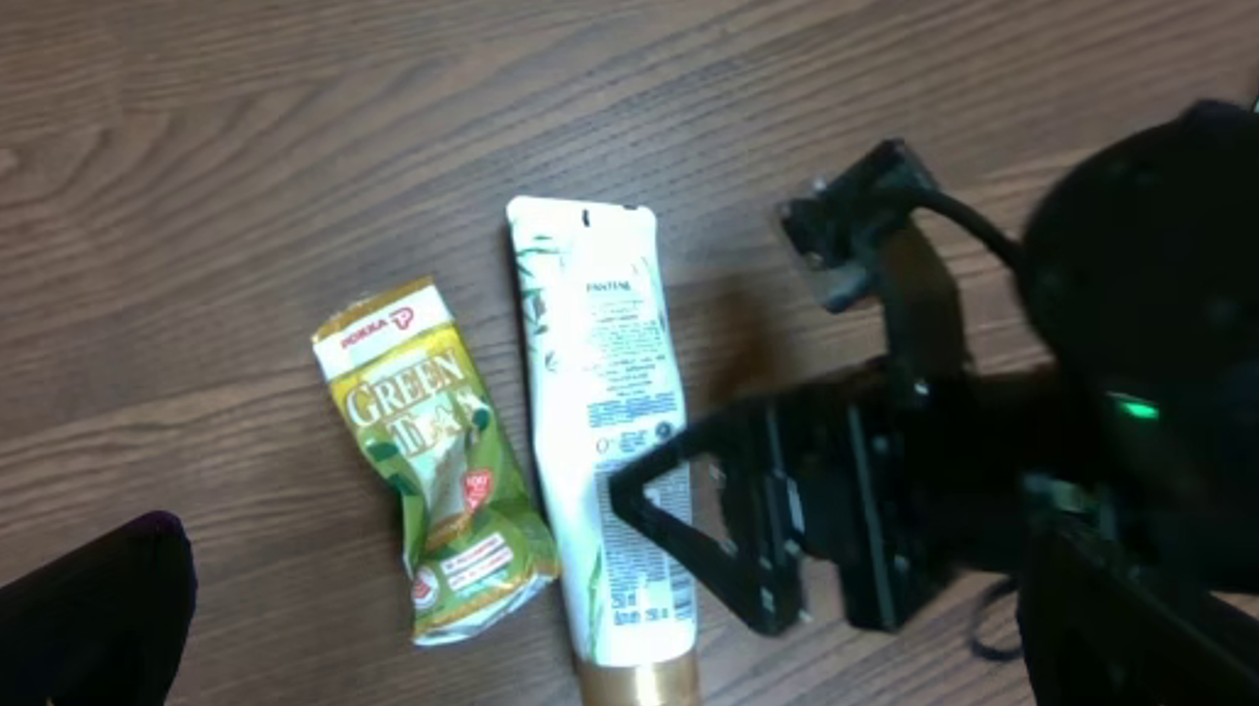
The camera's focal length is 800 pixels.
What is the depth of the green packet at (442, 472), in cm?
29.5
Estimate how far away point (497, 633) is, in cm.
33.5
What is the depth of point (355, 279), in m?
0.348
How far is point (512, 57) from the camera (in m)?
0.372
